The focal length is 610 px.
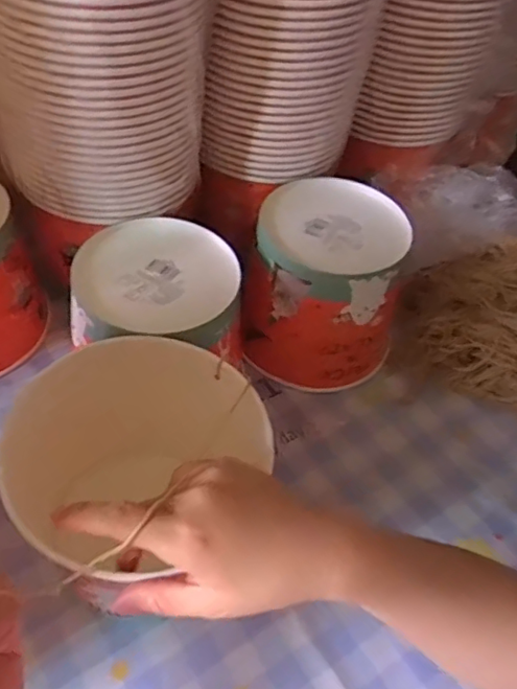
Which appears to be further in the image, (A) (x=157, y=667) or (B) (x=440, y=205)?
(B) (x=440, y=205)

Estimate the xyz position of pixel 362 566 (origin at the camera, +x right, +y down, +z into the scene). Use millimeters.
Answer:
(52, 112, 322)

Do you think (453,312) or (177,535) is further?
(453,312)

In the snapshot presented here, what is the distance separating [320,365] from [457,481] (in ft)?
0.498

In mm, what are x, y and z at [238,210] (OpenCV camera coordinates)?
(-20, -133, 596)

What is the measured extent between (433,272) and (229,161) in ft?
0.773

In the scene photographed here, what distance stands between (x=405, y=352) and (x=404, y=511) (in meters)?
0.159

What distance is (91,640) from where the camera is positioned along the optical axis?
422 millimetres

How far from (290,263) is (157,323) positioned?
130mm

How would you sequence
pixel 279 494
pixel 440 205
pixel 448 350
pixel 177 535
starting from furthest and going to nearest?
pixel 440 205
pixel 448 350
pixel 279 494
pixel 177 535

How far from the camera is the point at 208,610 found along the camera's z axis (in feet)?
1.004

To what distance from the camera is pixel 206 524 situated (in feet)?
0.964

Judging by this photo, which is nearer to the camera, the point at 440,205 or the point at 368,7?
the point at 368,7

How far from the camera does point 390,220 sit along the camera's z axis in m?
0.543

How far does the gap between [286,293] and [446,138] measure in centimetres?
27.4

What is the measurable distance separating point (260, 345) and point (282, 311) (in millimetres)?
52

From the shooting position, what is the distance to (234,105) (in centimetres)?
51.1

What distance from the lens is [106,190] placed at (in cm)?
47.3

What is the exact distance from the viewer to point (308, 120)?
1.714 ft

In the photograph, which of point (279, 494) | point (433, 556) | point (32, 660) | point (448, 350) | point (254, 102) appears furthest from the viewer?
point (448, 350)

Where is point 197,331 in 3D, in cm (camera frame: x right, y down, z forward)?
(-4.4, -1.0, 43.9)

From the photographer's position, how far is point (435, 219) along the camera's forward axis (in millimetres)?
662

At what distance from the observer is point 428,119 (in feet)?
2.060
